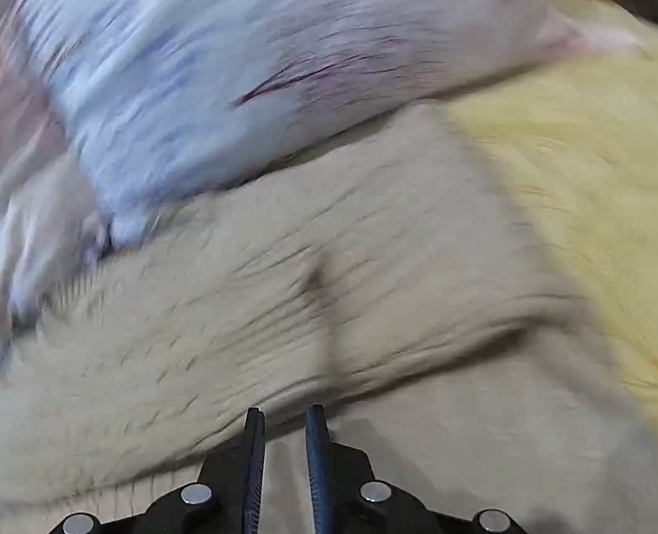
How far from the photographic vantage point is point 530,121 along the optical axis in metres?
0.20

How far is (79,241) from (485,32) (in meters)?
0.35

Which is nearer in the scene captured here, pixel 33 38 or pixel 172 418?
pixel 172 418

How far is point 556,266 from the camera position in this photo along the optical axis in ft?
0.44

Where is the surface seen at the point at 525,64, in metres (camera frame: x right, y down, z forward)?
(0.133, -0.138, 0.208)

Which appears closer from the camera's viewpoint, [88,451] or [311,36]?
[88,451]

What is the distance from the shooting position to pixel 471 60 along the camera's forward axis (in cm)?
20.5

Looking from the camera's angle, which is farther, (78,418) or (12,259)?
(12,259)

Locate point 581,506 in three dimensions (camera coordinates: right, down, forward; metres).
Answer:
(0.076, 0.064, 0.078)

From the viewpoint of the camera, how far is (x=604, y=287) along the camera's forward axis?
0.12 metres

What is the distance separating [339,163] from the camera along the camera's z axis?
0.23 m

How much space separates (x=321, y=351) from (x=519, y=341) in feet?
0.24

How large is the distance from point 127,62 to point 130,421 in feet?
0.74

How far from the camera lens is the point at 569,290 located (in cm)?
12.2

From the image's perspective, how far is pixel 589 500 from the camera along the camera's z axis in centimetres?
7.7

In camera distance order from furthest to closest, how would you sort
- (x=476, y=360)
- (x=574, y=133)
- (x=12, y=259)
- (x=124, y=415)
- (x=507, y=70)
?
(x=12, y=259) → (x=507, y=70) → (x=574, y=133) → (x=124, y=415) → (x=476, y=360)

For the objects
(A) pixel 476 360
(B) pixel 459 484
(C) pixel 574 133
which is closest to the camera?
(B) pixel 459 484

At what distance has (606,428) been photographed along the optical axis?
0.290 feet

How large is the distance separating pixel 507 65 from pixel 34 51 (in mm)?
368

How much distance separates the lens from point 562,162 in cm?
16.8

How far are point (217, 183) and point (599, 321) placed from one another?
0.23m

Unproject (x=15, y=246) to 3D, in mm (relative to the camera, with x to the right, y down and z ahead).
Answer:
(-284, -30, 269)

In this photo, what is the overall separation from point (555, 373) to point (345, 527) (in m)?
0.09
